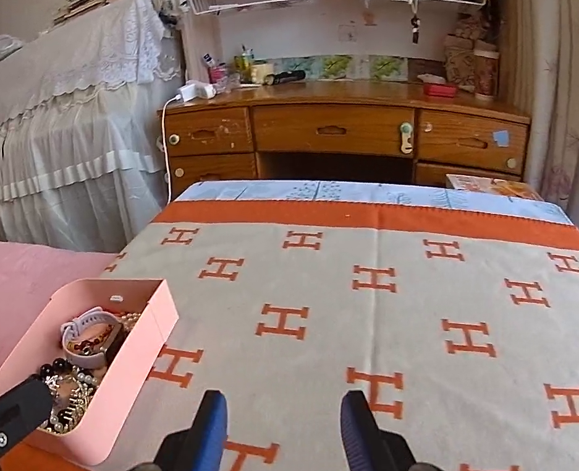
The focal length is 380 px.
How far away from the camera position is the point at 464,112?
94.7 cm

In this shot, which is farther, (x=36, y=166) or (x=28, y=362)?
(x=36, y=166)

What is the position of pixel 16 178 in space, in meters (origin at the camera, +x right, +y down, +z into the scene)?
(-1.211, -0.315, 1.376)

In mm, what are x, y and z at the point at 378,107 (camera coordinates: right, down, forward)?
(250, -372, 1022)

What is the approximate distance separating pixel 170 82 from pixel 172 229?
105.7 cm

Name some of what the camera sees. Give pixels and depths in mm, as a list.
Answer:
- wooden desk [343,130]: 1084 mm

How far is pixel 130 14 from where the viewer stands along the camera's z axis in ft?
3.824

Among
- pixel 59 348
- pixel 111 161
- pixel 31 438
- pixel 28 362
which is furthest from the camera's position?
pixel 111 161

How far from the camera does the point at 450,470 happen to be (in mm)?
199

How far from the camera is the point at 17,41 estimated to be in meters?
1.421

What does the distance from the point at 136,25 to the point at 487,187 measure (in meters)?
1.284

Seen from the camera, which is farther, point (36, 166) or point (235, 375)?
point (36, 166)

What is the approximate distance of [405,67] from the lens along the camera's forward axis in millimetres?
1398

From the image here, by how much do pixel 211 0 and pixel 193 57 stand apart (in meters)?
0.282

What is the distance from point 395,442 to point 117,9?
1.612m

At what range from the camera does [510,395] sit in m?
0.244

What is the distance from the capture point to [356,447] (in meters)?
0.087

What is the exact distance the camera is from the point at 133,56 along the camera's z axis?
1.213 m
